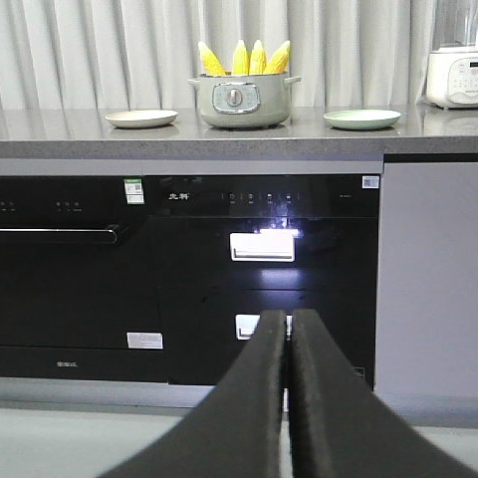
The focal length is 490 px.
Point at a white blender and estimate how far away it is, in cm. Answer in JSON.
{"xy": [465, 57], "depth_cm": 143.4}
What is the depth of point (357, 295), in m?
1.28
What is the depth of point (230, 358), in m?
1.39
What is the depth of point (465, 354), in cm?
130.9
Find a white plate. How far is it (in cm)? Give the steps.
Pixel: (337, 117)
Edge pixels: (326, 119), (397, 119)
Apparent size = 397 - 326 = 71 px
Physical size ~ 17.4 cm
Depth = focal length * physical size / apparent size = 490 * 17.4 / 71 = 120.1 cm
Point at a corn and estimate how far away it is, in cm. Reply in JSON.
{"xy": [213, 67], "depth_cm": 130.7}
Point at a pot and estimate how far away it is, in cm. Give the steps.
Pixel: (233, 100)
Edge pixels: (197, 102), (289, 99)
Apparent size = sqrt((289 - 197)**2 + (102 - 99)**2) = 92 px
Physical size ~ 23.7 cm
Depth = focal length * physical size / apparent size = 490 * 23.7 / 92 = 126.2 cm
